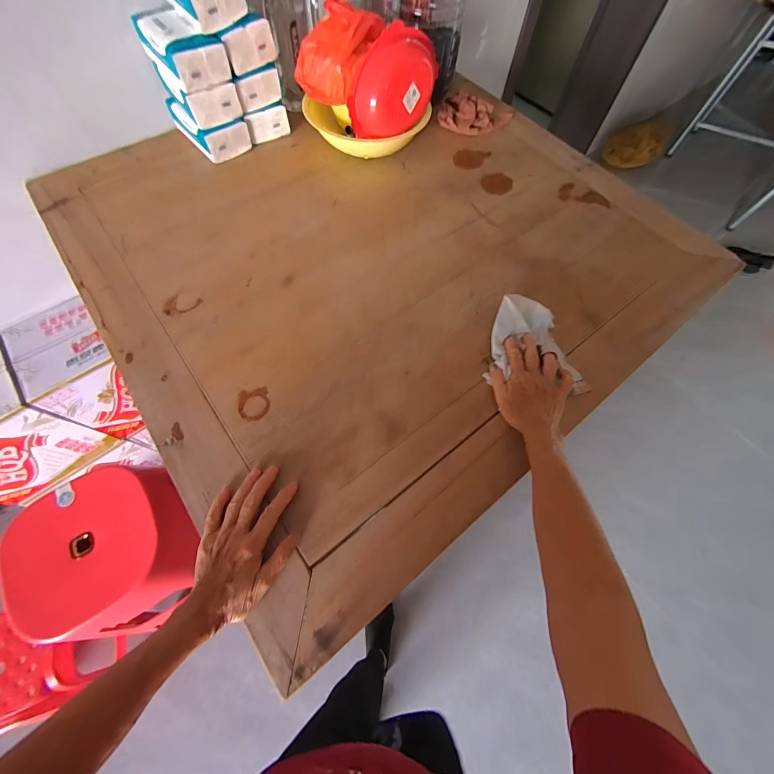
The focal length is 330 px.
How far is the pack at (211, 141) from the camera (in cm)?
68.4
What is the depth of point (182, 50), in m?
0.543
